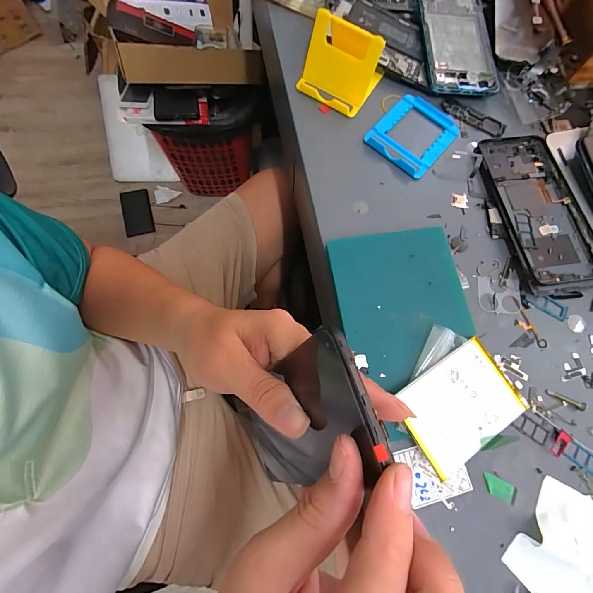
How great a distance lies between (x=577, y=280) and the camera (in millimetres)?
275

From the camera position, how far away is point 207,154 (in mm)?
883

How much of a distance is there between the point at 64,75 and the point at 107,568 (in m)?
1.605

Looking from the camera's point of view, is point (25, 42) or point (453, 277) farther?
point (25, 42)

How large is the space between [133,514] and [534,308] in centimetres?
41.6

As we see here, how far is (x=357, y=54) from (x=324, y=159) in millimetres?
102

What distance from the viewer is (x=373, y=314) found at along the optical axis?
0.841ft

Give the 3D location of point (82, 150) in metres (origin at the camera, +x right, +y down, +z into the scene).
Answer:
(-0.747, -0.513, 1.150)

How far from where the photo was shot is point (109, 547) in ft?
0.908

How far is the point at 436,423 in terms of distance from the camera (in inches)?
8.91

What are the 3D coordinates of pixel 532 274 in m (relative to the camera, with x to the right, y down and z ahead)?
(0.213, -0.020, 0.278)

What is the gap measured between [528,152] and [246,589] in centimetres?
42.1

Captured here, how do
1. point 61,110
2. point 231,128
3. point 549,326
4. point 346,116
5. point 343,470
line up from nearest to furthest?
point 343,470
point 549,326
point 346,116
point 231,128
point 61,110

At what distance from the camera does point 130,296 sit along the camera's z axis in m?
0.316

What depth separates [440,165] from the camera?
31.9 cm

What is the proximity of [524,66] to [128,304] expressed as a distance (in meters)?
0.486

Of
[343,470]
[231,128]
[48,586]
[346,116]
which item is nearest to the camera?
[343,470]

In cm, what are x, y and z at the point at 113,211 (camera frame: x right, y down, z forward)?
(-61.1, -28.6, 109.4)

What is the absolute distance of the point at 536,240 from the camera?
11.46 inches

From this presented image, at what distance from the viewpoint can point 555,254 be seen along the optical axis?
28.8cm

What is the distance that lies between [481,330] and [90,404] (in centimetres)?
37.6

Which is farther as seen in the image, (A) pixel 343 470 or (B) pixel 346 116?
(B) pixel 346 116

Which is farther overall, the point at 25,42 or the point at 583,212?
the point at 25,42
